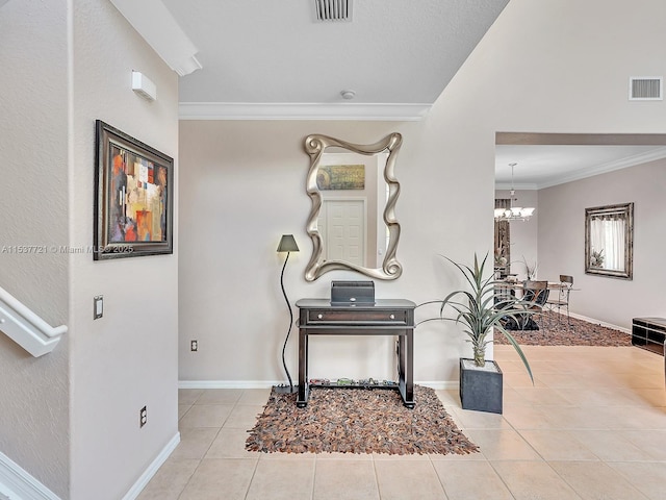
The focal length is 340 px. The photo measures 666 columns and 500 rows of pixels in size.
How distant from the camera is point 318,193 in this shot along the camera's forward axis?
3205 mm

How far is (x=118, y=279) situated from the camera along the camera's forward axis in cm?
171

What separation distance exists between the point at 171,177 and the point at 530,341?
507cm

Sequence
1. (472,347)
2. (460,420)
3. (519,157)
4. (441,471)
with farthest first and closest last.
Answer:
(519,157), (472,347), (460,420), (441,471)

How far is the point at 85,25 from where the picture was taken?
147 centimetres

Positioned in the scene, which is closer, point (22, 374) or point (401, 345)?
point (22, 374)

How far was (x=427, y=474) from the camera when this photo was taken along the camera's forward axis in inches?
81.1

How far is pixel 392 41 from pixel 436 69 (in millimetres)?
517

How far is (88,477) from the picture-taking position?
1.49 metres

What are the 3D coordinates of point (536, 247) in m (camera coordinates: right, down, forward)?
(4.51, -0.06, 7.54)

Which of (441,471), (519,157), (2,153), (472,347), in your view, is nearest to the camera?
(2,153)

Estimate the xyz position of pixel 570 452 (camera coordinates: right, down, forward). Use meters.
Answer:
(1.60, 1.36, 2.29)

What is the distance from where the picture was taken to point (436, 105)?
323cm

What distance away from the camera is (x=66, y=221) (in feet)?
4.53

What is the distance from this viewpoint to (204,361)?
3299 mm

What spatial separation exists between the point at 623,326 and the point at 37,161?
725 centimetres

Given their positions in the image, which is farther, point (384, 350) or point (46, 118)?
point (384, 350)

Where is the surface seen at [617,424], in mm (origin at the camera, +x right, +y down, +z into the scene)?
(2214, 1356, 2645)

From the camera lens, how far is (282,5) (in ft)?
5.97

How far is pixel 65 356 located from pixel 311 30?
6.87ft

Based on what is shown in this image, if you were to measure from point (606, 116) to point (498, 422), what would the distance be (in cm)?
300

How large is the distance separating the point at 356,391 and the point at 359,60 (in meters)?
2.73

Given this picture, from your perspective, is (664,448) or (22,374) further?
(664,448)
